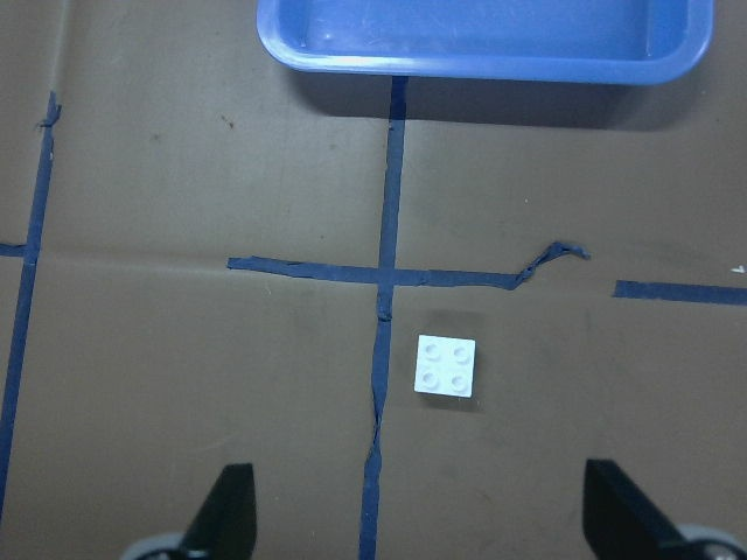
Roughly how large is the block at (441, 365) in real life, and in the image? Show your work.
Actual span ≈ 3.1 cm
Edges: (417, 363), (473, 369)
Apparent span = √((473 − 417)² + (369 − 363)²) = 56 px
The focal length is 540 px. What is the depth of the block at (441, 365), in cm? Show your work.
Depth = focal length × actual span ÷ apparent span = 540 × 3.1 ÷ 56 = 29.9 cm
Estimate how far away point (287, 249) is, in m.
0.341
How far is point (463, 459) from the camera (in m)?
0.314
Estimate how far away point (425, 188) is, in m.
0.336
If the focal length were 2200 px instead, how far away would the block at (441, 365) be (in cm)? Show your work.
Depth = focal length × actual span ÷ apparent span = 2200 × 3.1 ÷ 56 = 121.8 cm
